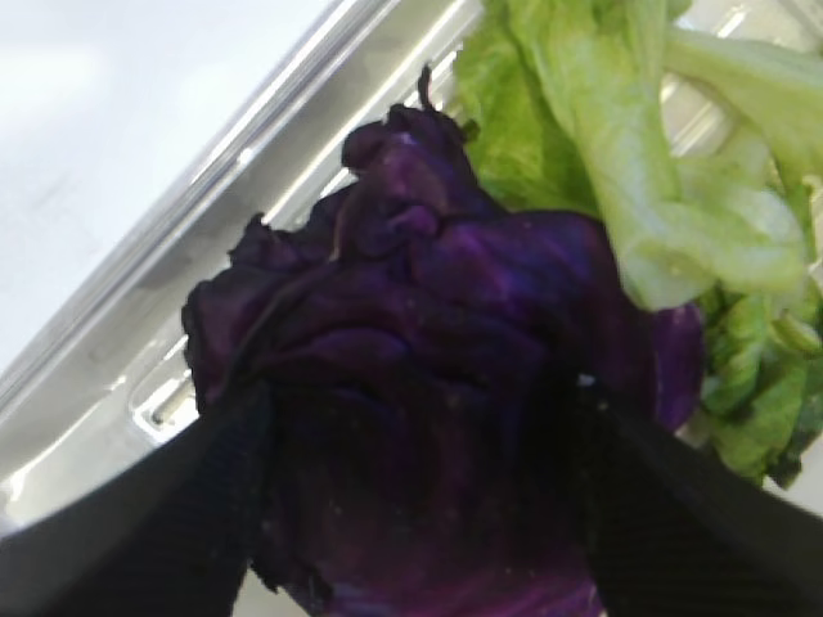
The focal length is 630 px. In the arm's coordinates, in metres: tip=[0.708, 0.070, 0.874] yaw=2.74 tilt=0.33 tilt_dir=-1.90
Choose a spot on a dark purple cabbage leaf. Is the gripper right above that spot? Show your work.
Dark purple cabbage leaf: pixel (425, 321)
Spot straight below the gripper: (418, 424)
Error right in the image ~ 0.002 m
Error up in the image ~ 0.021 m
Image right, in the arm's axes = (cos(yaw), sin(yaw)) = (cos(2.74), sin(2.74)) = (-0.920, 0.391)
Image up, in the arm's axes = (-sin(yaw), cos(yaw)) = (-0.391, -0.920)
Move = error right * image right + error up * image up = 0.002 * (-0.920, 0.391) + 0.021 * (-0.391, -0.920) = (-0.010, -0.019) m
Target = tip + move = (0.708, 0.070) + (-0.010, -0.019) = (0.698, 0.051) m
Length of the move = sqrt((-0.010)**2 + (-0.019)**2) = 0.021 m
Lined up (within 0.02 m)? 0.021 >= 0.02, so no
